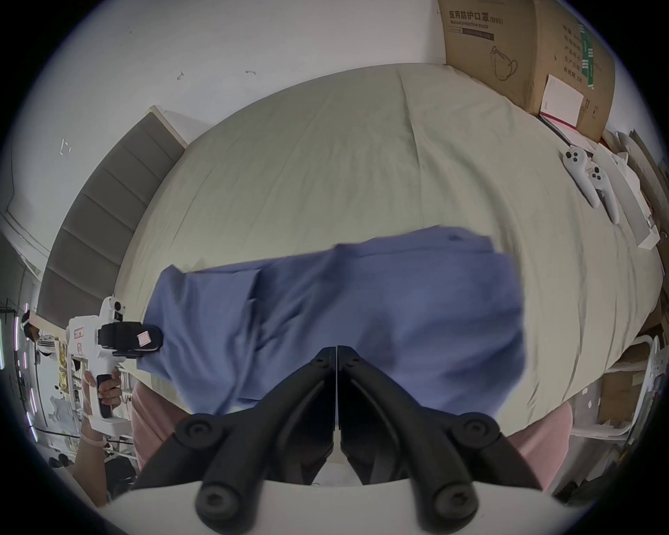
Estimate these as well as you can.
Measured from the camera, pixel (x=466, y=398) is 11.7 cm away.
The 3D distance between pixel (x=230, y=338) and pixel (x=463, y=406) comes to 25.3 cm.
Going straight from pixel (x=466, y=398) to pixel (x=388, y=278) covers 12.8 cm.
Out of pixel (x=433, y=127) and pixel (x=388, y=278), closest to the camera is pixel (x=388, y=278).
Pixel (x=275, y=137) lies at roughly 39.0 cm from the camera.
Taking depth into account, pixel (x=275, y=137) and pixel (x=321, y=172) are 23.5 cm apart.
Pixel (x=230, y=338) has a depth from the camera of 20.7 cm.
